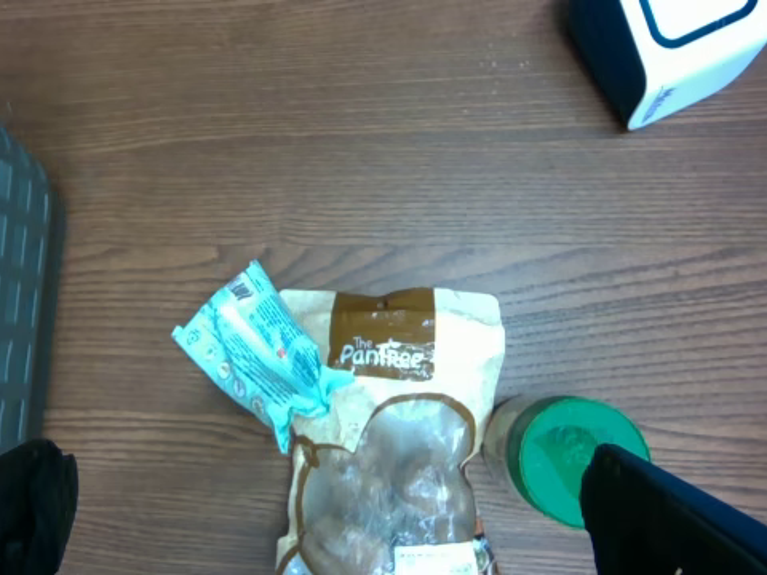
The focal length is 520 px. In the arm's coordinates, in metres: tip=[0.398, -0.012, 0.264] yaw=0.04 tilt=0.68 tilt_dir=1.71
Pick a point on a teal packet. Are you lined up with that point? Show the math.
Teal packet: pixel (243, 341)
Where the gripper would land if lowered straight down: (341, 424)
Gap right in the picture ≈ -0.063 m
Gap up in the picture ≈ 0.052 m
Picture right, in the arm's axes = (cos(yaw), sin(yaw)) = (cos(0.04), sin(0.04)) = (0.999, 0.040)
Picture up, in the arm's axes = (-sin(yaw), cos(yaw)) = (-0.040, 0.999)
Move = gap right × picture right + gap up × picture up = -0.063 × (0.999, 0.040) + 0.052 × (-0.040, 0.999) = (-0.065, 0.049) m
Goal = tip + move = (0.398, -0.012) + (-0.065, 0.049) = (0.333, 0.037) m
Distance to move = √((-0.065)² + 0.049²) = 0.081 m
Lined up (within 0.02 m)? 0.081 ≥ 0.02, so no
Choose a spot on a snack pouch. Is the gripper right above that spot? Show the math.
Snack pouch: pixel (382, 505)
Where the gripper would land if lowered straight down: (341, 424)
Gap right in the picture ≈ 0.024 m
Gap up in the picture ≈ -0.047 m
Picture right, in the arm's axes = (cos(yaw), sin(yaw)) = (cos(0.04), sin(0.04)) = (0.999, 0.040)
Picture up, in the arm's axes = (-sin(yaw), cos(yaw)) = (-0.040, 0.999)
Move = gap right × picture right + gap up × picture up = 0.024 × (0.999, 0.040) + (-0.047) × (-0.040, 0.999) = (0.026, -0.046) m
Goal = tip + move = (0.398, -0.012) + (0.026, -0.046) = (0.424, -0.058) m
Distance to move = √(0.026² + (-0.046)²) = 0.053 m
Lined up (within 0.02 m)? 0.053 ≥ 0.02, so no
